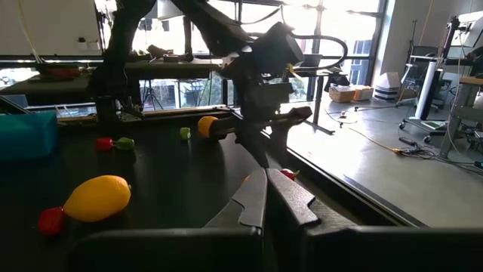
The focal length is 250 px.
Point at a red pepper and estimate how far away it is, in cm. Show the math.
Location: (50, 220)
Endpoints: (50, 208), (50, 235)
Size in the image = 235 − 208 = 27 px
Physical size ≈ 3.4 cm
Distance = focal length × physical size ÷ size in the image = 250 × 3.4 ÷ 27 = 31.5 cm
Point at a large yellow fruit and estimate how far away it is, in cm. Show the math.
Location: (99, 197)
Endpoints: (88, 181), (105, 218)
Size in the image = √((105 − 88)² + (218 − 181)²) = 41 px
Physical size ≈ 5.5 cm
Distance = focal length × physical size ÷ size in the image = 250 × 5.5 ÷ 41 = 33.5 cm
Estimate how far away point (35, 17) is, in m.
1.733
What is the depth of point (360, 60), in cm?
498.0
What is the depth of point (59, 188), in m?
0.406
